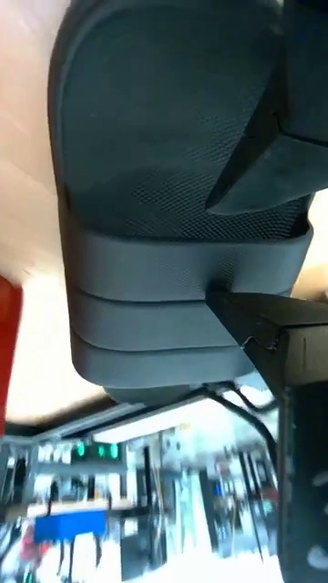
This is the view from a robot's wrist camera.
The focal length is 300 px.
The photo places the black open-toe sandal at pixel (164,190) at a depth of ten centimetres.
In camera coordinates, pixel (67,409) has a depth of thirty-six centimetres.
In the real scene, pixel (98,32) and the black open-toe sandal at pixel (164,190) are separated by five centimetres, point to point.
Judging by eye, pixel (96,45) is eight centimetres from the camera.
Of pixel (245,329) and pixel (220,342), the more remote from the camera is pixel (220,342).
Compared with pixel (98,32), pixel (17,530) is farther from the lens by three hundred forty-two centimetres.
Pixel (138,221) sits ten centimetres from the camera.
